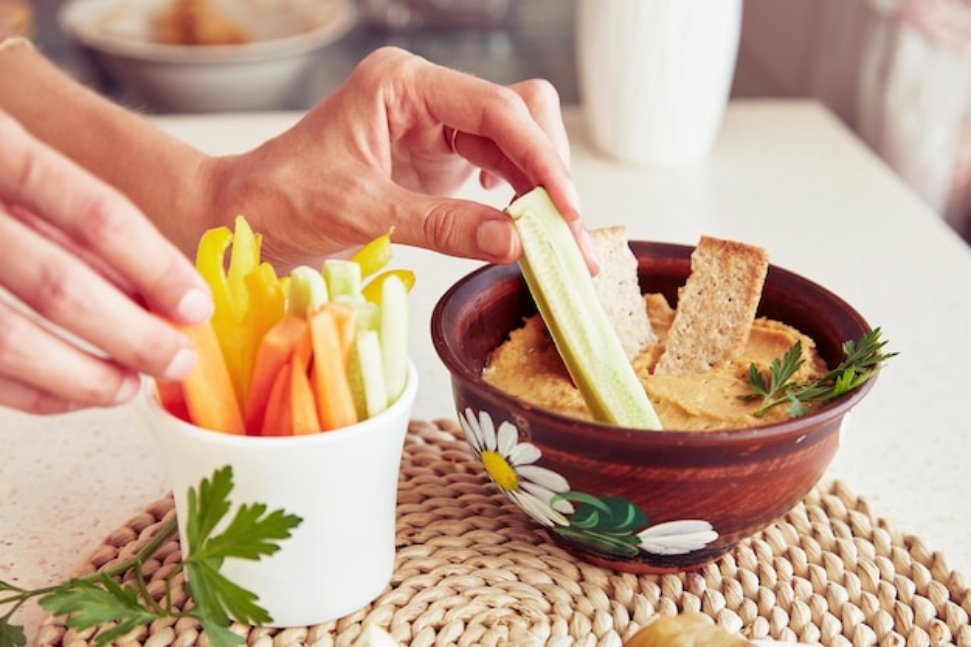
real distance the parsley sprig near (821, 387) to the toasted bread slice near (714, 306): 2.5in.
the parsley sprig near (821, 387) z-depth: 27.5in.
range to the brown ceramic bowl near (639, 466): 25.5in.
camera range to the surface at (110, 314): 23.5in.
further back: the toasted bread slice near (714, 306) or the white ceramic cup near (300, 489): The toasted bread slice.
